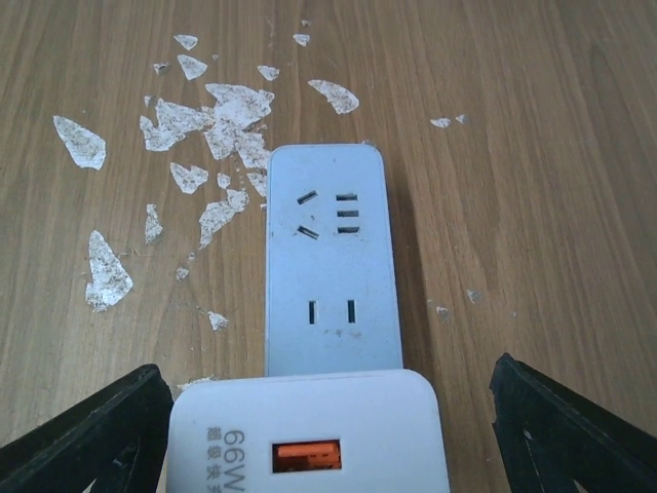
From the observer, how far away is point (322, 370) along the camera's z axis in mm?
125

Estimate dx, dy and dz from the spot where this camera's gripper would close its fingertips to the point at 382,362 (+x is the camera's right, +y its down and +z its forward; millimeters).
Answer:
(16, 3, 31)

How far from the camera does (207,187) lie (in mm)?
175

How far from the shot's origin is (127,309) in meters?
0.156

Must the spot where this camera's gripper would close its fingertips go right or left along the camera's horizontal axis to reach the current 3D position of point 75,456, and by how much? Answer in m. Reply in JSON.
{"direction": "left", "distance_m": 0.040}

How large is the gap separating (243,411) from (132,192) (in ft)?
0.436

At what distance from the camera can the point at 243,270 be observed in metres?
0.163

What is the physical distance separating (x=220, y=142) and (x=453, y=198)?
4.26 inches

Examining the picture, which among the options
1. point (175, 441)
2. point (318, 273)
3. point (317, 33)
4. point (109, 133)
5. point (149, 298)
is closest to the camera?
point (175, 441)

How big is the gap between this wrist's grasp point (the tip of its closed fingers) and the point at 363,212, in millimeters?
67

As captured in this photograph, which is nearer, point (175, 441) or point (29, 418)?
point (175, 441)

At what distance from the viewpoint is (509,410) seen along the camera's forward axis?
86 millimetres

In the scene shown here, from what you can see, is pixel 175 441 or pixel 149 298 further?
pixel 149 298

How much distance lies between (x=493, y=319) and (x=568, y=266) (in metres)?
0.042

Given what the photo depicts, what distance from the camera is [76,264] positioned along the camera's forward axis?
162 millimetres

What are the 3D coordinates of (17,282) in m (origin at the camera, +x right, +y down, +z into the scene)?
(-0.125, 0.014, 0.159)

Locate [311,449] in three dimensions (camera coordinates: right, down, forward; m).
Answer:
(-0.003, 0.037, 0.074)

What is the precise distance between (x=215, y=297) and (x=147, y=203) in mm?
52

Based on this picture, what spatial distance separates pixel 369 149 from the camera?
15.3 centimetres

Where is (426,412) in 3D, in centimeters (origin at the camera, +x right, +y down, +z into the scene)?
(1.8, 3.1, 7.4)

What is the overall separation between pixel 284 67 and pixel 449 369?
159mm

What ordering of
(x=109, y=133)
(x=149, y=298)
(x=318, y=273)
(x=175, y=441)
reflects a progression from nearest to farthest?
(x=175, y=441) < (x=318, y=273) < (x=149, y=298) < (x=109, y=133)

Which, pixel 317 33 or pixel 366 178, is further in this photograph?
pixel 317 33

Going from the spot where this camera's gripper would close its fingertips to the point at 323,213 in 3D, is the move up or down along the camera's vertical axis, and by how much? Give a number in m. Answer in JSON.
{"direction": "up", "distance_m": 0.045}

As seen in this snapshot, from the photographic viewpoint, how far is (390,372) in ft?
0.254

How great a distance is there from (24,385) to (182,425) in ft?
0.373

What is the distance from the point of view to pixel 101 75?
0.194 m
